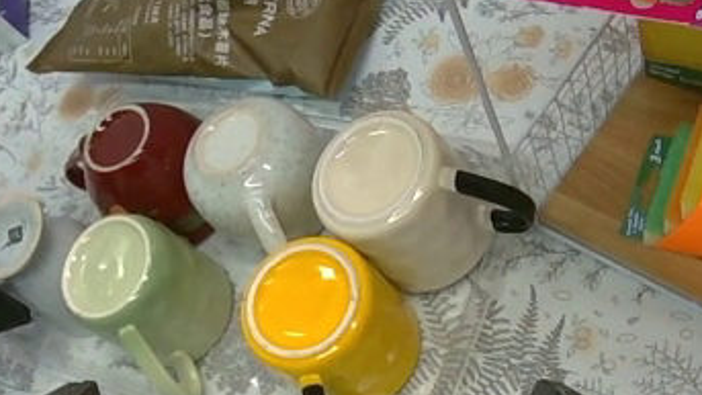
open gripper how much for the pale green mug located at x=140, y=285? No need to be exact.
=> 12 cm
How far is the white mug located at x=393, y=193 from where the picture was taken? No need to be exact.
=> 45 cm
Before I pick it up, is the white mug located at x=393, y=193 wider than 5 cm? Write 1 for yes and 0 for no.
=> 1
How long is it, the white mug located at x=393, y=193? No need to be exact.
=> 11 cm
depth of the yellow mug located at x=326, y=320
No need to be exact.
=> 44 cm
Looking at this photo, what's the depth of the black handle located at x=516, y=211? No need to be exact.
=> 46 cm
